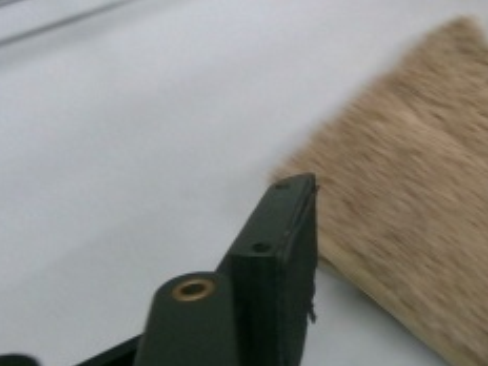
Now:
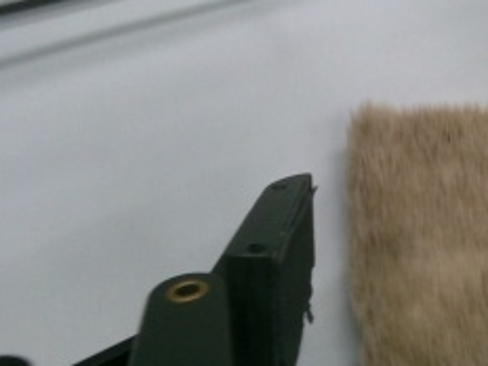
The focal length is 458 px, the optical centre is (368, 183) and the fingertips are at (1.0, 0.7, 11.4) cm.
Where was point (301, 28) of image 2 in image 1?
[140, 49]
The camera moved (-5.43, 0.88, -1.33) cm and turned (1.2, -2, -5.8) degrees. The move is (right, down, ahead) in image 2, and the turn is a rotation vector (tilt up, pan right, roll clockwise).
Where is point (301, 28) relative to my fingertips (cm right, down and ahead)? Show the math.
In image 1: (140, 49)
Lens distortion: small
Corrected for the turn = (140, 49) rotated by (-1.2, 2, 5.8) degrees = (175, 40)
Shift in x = 175 - 301 = -126 px
Pixels from centre = 175 - 368 = -193 px
Depth = (focal length * move right - pixels from centre * move ahead) / shift = (458 * (-5.43) - (-193) * (-1.33)) / (-126) = (-2486.94 - 256.69) / (-126) = -2743.63 / (-126) = 21.8 cm
Right of the camera = (x - centre x) * depth / focal length = (301 - 368) * 21.8 / 458 = -3.2 cm
Down from the camera = (y - centre y) * depth / focal length = (28 - 183) * 21.8 / 458 = -7.4 cm
From the fingertips = (right, down, depth) - fingertips = (-3.2, -7.4, 21.8) - (1.0, 0.7, 11.4) = (-4.2, -8.1, 10.4) cm
Would the fingertips close on that exact spot? no
